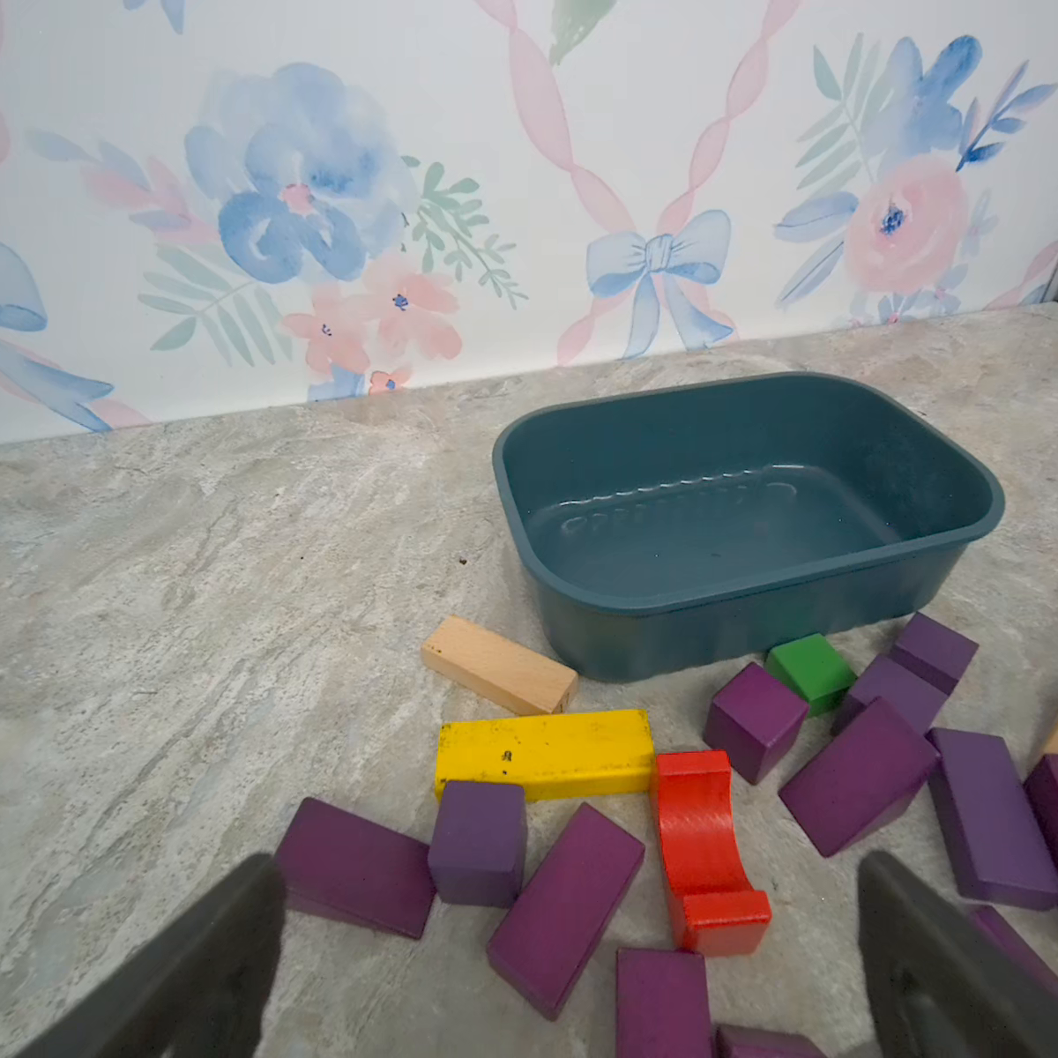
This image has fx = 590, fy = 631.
The estimate for the length of the yellow bar is 90 mm.
From where the picture was taken, the yellow bar is about 246 mm away.
In camera coordinates, the green cube has a depth of 274 mm.
Looking through the camera, the red arch block is about 220 mm away.
